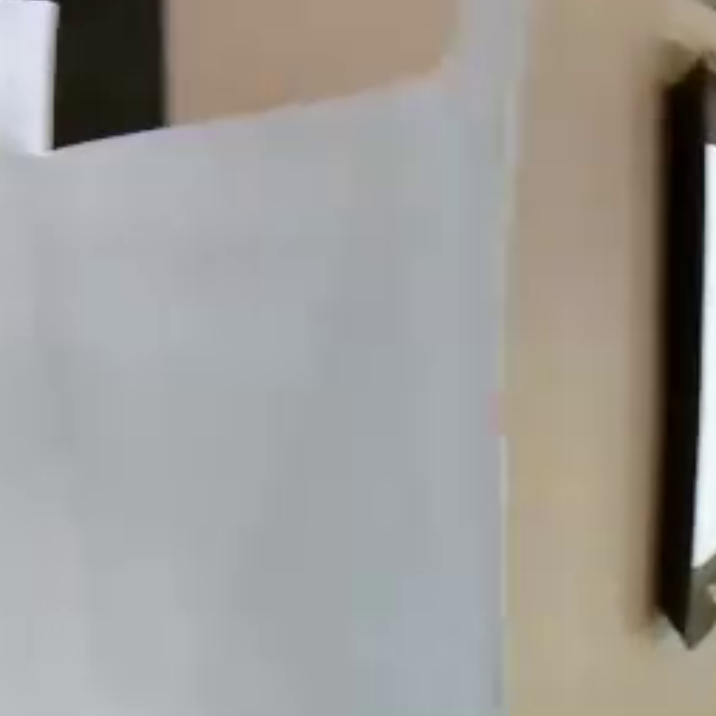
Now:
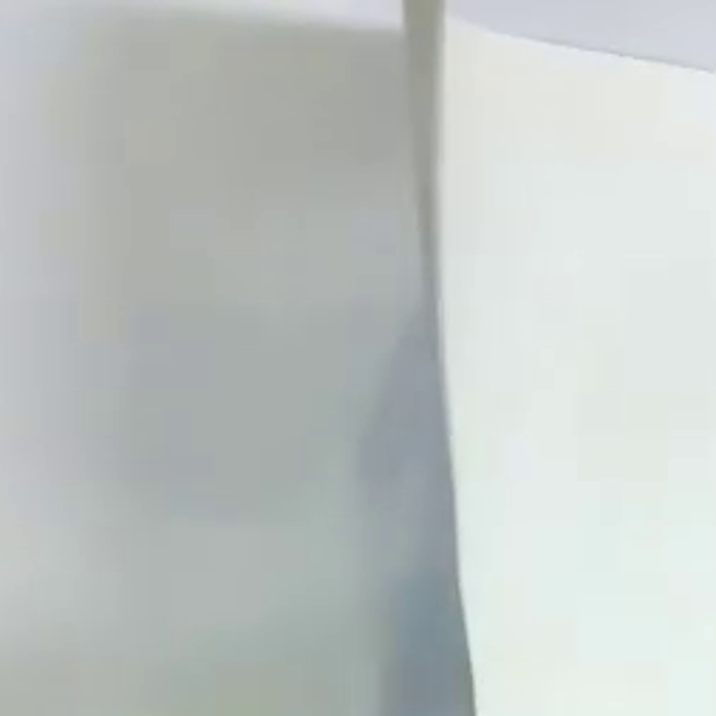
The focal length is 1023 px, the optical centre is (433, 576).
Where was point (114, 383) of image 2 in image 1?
out of view
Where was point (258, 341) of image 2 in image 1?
out of view
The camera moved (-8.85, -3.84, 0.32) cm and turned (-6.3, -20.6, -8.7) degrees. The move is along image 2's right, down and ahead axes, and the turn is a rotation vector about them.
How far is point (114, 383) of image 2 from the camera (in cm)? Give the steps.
In image 1: out of view, so can't triangulate
Depth: about 14.9 cm
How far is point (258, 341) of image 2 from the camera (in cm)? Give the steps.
In image 1: out of view, so can't triangulate
Depth: about 16.1 cm
